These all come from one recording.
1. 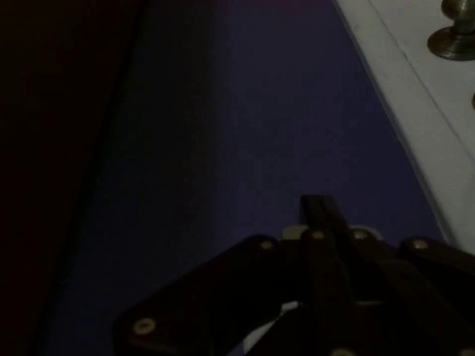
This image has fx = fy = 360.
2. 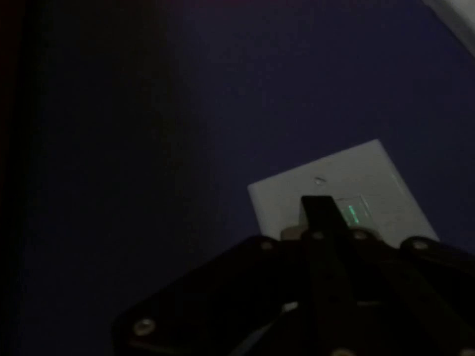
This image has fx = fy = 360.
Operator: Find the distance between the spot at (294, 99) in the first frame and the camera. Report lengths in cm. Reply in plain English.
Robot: The spot at (294, 99) in the first frame lies at roughly 39.6 centimetres from the camera.
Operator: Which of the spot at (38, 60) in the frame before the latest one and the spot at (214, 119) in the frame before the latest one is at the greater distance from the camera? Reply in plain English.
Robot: Comparing how far the spot at (38, 60) in the frame before the latest one and the spot at (214, 119) in the frame before the latest one are from the camera, the farther is the spot at (214, 119) in the frame before the latest one.
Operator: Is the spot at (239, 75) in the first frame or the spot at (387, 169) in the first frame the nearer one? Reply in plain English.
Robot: Between the spot at (239, 75) in the first frame and the spot at (387, 169) in the first frame, the one more in the foreground is the spot at (387, 169) in the first frame.
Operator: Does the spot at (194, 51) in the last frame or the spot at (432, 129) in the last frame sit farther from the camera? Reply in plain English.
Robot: Of the pair the spot at (194, 51) in the last frame and the spot at (432, 129) in the last frame, the one farther out is the spot at (194, 51) in the last frame.
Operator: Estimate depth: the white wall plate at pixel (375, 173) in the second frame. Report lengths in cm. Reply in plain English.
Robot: The camera depth at the white wall plate at pixel (375, 173) in the second frame is 20.2 centimetres.
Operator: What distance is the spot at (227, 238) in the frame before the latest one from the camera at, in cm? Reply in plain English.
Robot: From the lens, the spot at (227, 238) in the frame before the latest one is about 30.5 centimetres away.
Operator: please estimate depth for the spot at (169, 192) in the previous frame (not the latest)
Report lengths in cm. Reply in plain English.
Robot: The distance between the camera and the spot at (169, 192) in the previous frame (not the latest) comes out to 34.7 centimetres.
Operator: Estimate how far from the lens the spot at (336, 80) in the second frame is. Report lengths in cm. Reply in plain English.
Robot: The distance between the lens and the spot at (336, 80) in the second frame is 23.5 centimetres.
